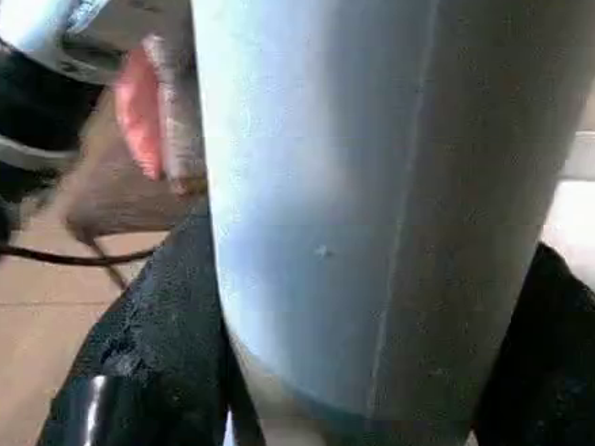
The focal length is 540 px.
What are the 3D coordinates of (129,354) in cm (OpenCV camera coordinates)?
(-1.9, 1.5, 6.2)

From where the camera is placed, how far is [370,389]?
65 mm

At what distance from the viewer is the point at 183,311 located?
6.9 cm

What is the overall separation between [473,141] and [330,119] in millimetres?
13

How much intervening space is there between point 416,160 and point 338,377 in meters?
0.030

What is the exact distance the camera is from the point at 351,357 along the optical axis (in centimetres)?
6.2

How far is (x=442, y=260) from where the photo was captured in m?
0.054

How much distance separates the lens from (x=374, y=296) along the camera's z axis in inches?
2.23

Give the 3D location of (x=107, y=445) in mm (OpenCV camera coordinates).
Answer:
(-19, 22, 54)

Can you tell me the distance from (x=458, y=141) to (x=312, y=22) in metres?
0.016

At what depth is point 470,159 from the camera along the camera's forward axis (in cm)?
4.7

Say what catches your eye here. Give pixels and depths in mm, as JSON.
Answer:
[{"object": "leg", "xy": [412, 129], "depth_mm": 46}]

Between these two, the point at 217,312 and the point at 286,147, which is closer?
the point at 286,147

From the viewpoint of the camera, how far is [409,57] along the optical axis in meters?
0.042

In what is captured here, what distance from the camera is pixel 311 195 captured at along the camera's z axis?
0.052 meters

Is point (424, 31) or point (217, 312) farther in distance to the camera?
point (217, 312)

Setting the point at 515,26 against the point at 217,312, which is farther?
the point at 217,312
